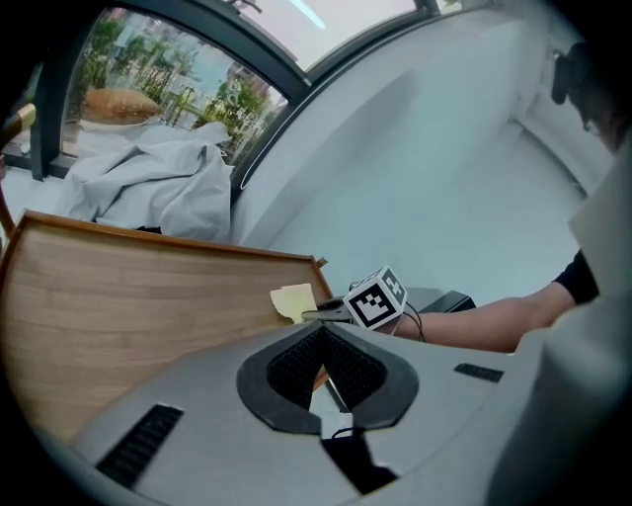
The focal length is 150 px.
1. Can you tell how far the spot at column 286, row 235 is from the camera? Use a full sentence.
The spot at column 286, row 235 has a depth from the camera of 0.591 m.
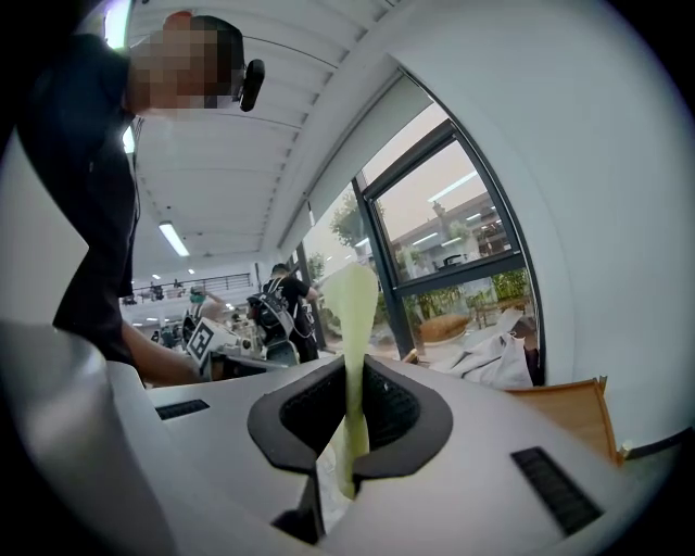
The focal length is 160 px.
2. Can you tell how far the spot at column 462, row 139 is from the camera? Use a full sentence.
The spot at column 462, row 139 has a depth from the camera of 0.662 m.
